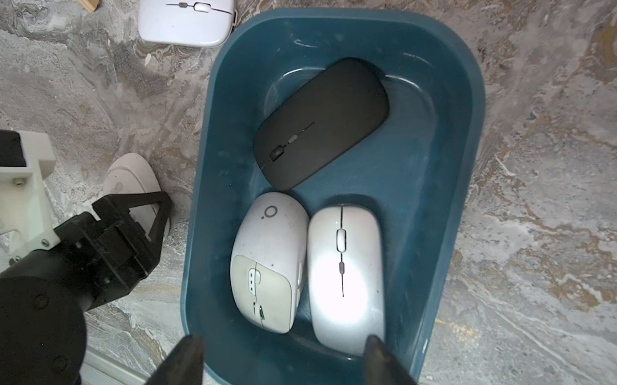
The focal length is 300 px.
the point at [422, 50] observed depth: 17.8 cm
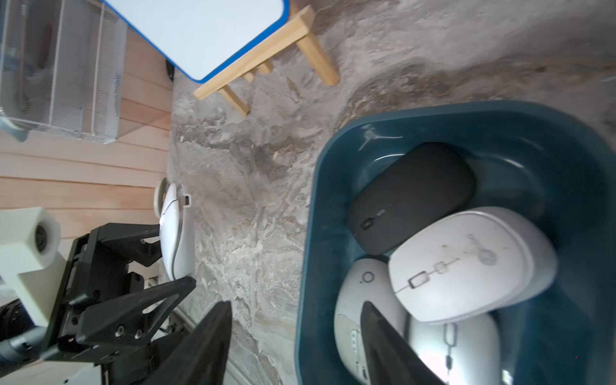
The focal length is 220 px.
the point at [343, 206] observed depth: 22.9 cm
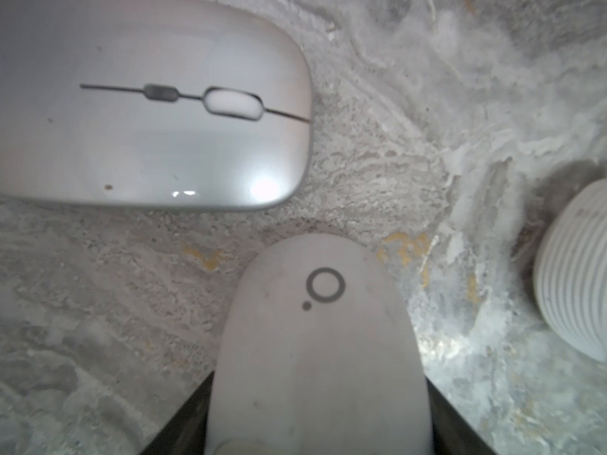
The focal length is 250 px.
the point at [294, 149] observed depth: 7.9 cm
